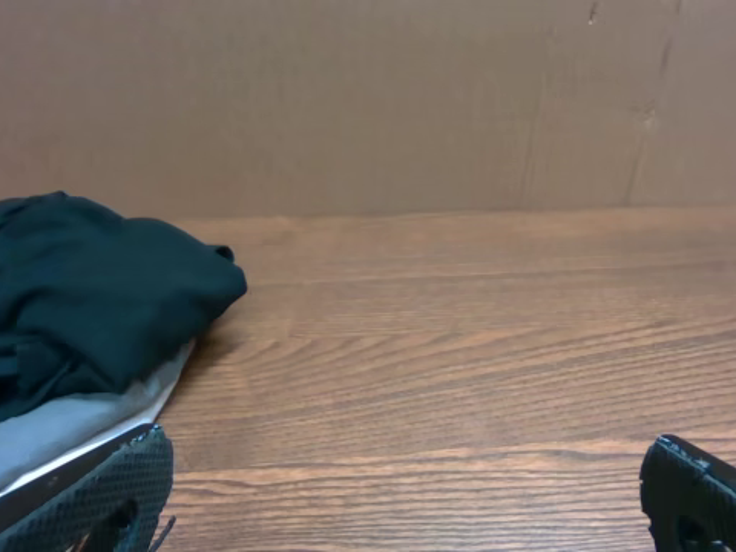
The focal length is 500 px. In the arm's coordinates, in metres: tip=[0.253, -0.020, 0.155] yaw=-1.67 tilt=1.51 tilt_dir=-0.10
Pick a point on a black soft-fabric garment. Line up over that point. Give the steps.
Black soft-fabric garment: pixel (69, 290)
Where the gripper would land: below the image
Error right in the image ≈ -0.187 m
Error up in the image ≈ 0.167 m
Image right, in the arm's axes = (cos(yaw), sin(yaw)) = (cos(-1.67), sin(-1.67)) = (-0.099, -0.995)
Image up, in the arm's axes = (-sin(yaw), cos(yaw)) = (0.995, -0.099)
Move = error right × image right + error up × image up = -0.187 × (-0.099, -0.995) + 0.167 × (0.995, -0.099) = (0.185, 0.170) m
Target = tip + move = (0.253, -0.020) + (0.185, 0.170) = (0.438, 0.150) m
Distance to move = √(0.185² + 0.170²) = 0.251 m
Lined up before the move (within 0.02 m)? 0.251 ≥ 0.02, so no
